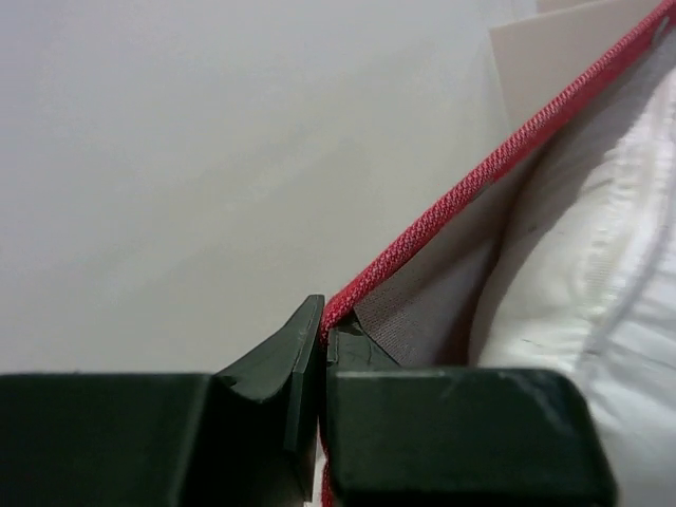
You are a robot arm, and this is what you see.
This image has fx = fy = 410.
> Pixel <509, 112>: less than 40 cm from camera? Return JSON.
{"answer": false}
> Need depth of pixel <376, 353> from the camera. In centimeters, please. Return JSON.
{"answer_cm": 9.1}
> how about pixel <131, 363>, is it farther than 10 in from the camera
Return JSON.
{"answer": true}
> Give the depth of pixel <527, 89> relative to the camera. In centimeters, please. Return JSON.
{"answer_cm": 78.2}
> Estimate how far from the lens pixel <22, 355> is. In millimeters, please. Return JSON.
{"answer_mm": 512}
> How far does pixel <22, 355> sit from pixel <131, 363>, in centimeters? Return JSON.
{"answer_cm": 12.7}
